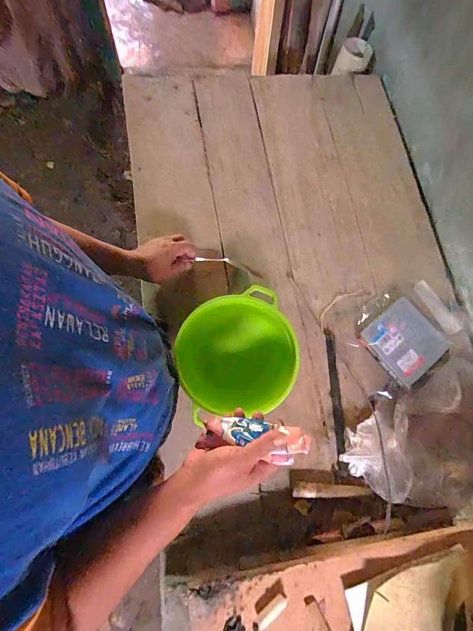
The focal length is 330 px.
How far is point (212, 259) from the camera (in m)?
0.673
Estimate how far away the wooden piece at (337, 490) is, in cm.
58.4
